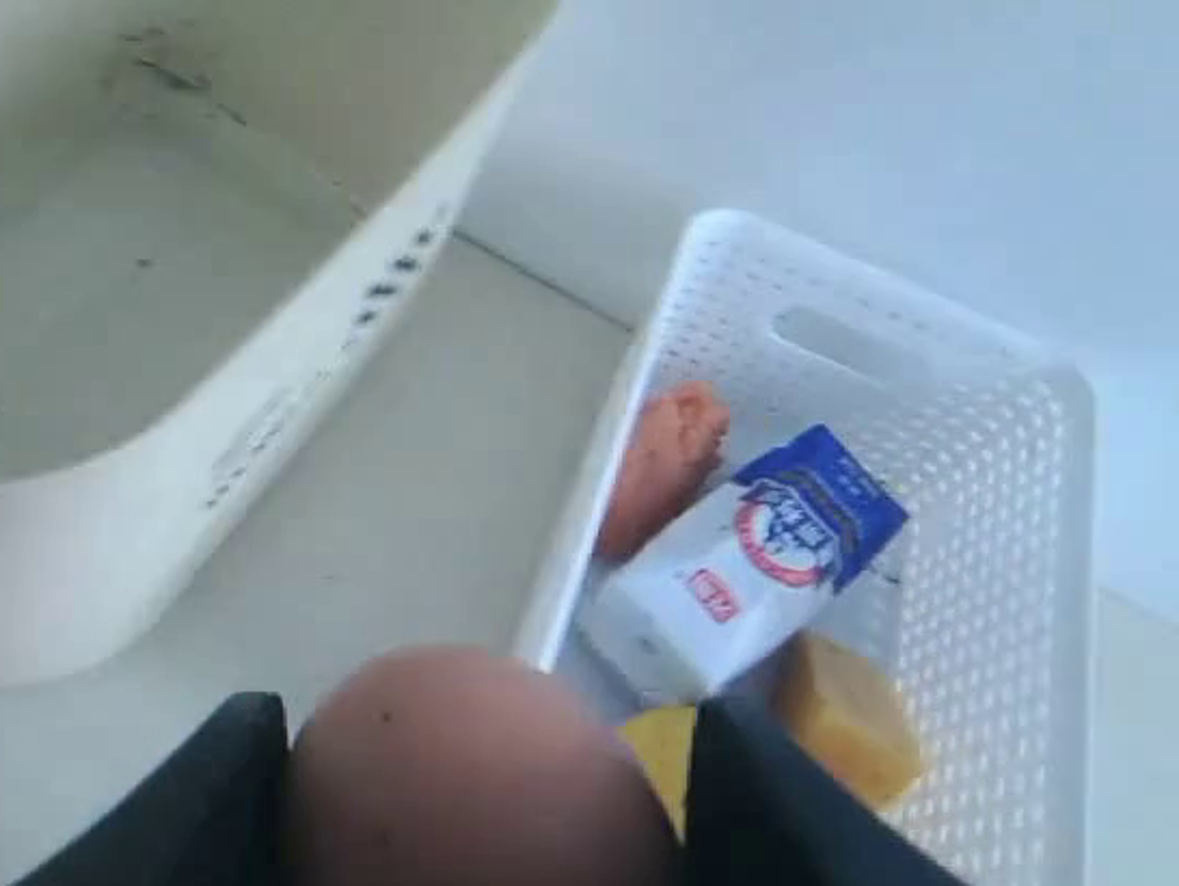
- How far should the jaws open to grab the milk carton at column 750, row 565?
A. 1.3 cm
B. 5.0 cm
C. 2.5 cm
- B.
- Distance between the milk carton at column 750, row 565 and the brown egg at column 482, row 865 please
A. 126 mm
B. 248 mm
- B.
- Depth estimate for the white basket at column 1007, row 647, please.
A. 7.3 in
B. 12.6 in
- B.
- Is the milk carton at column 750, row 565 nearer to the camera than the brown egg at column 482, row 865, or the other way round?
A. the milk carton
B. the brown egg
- B.
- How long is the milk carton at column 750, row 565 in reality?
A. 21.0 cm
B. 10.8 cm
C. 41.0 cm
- B.
